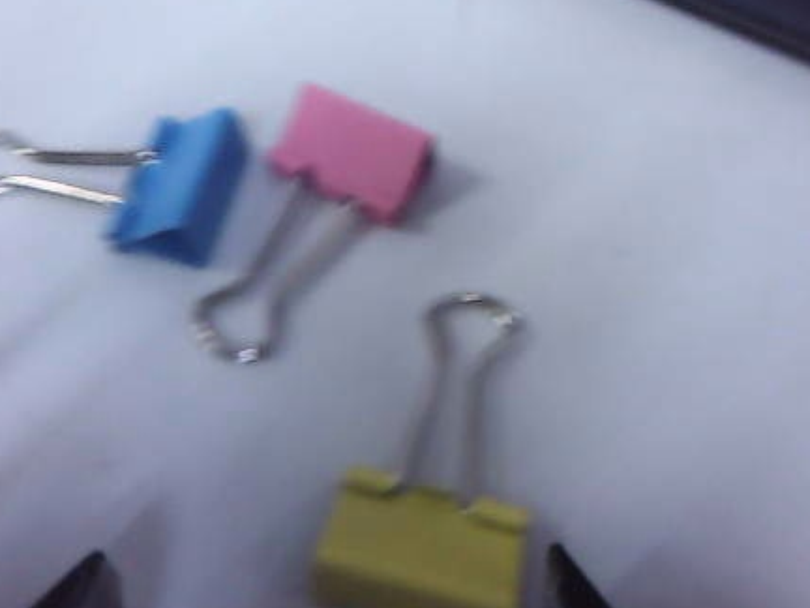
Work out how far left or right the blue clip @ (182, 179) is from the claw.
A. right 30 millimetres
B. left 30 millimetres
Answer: B
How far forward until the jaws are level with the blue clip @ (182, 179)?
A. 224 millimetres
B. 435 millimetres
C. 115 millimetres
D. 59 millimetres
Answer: D
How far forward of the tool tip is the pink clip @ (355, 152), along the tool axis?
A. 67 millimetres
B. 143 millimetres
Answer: A
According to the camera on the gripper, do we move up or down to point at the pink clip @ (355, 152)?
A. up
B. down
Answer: A
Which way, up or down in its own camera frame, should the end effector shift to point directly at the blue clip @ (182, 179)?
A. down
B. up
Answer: B
